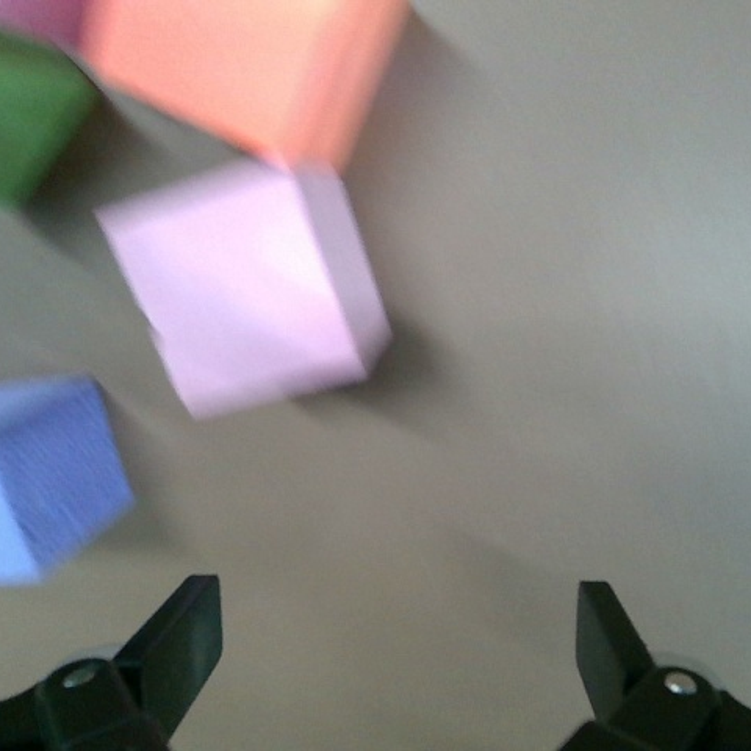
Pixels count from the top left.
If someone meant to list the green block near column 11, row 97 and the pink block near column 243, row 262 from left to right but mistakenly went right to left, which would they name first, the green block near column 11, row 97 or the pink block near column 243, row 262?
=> the pink block
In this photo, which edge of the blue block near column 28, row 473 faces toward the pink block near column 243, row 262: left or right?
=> right
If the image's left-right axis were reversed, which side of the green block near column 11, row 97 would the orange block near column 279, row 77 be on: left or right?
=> left
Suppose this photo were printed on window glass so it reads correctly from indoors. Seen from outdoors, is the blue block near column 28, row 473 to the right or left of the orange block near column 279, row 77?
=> right
